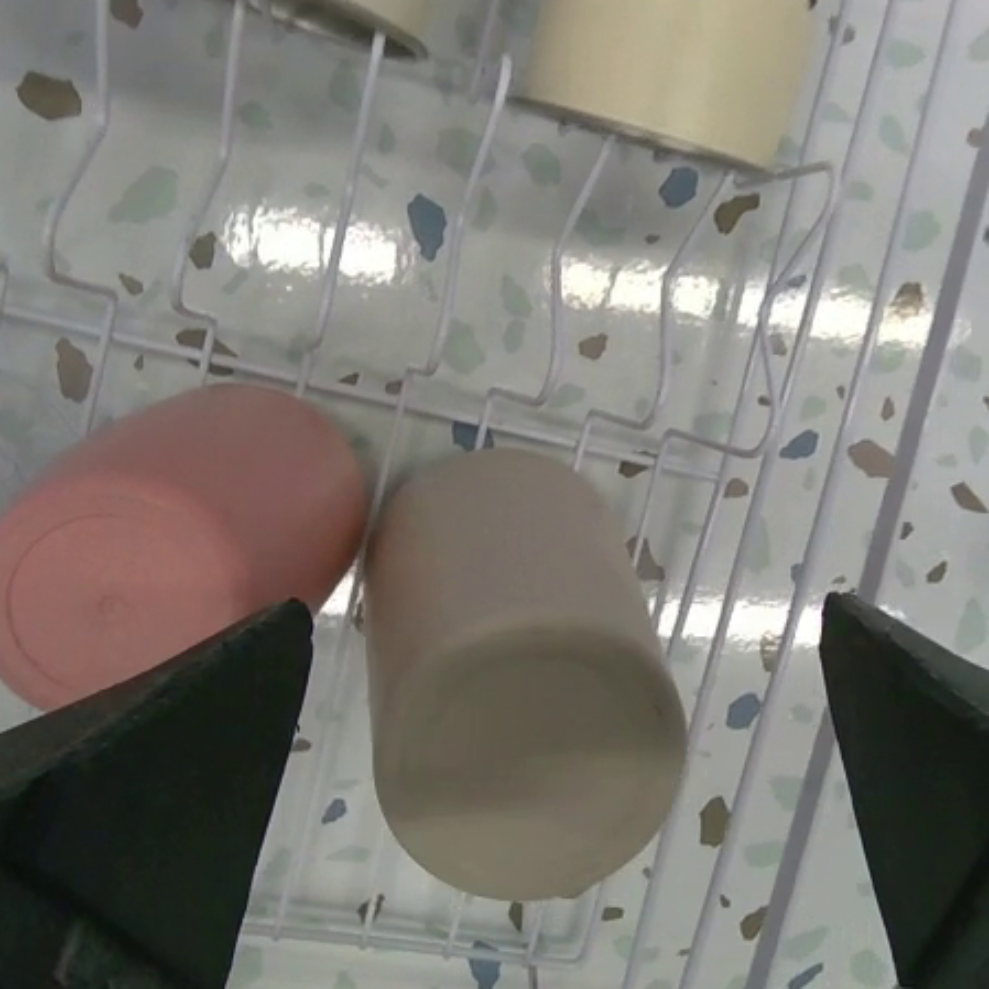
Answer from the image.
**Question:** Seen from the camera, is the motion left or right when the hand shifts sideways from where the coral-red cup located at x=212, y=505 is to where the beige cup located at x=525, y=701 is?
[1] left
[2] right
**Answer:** 2

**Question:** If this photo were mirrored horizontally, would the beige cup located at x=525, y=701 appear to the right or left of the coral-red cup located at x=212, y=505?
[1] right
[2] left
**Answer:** 2

